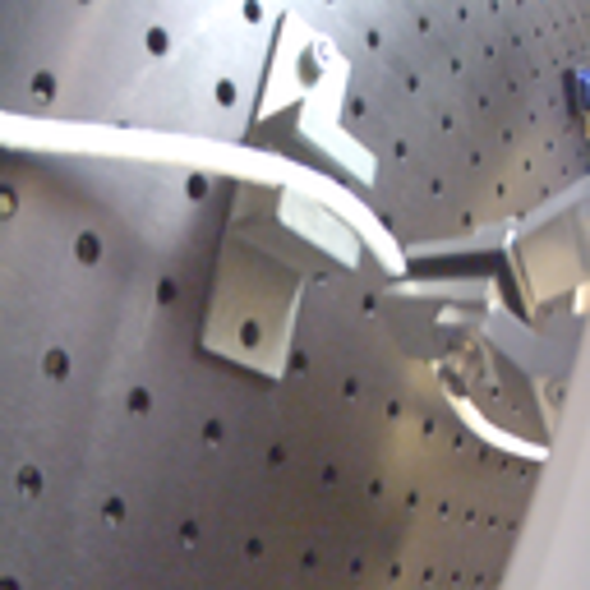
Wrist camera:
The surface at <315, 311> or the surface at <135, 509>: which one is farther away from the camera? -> That's the surface at <315, 311>.
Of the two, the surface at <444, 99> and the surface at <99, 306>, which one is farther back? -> The farther one is the surface at <444, 99>.
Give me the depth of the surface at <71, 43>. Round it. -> 0.12 m, roughly.
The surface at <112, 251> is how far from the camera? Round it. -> The camera is 0.12 m from the surface at <112, 251>.
